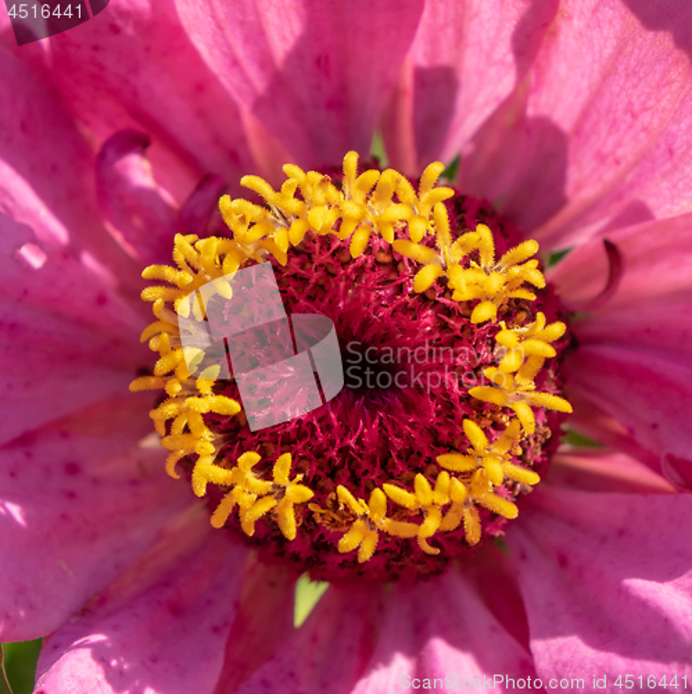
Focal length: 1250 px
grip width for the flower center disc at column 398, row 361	1 inch.
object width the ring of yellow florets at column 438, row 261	1 inch.
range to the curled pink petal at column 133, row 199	3 inches.
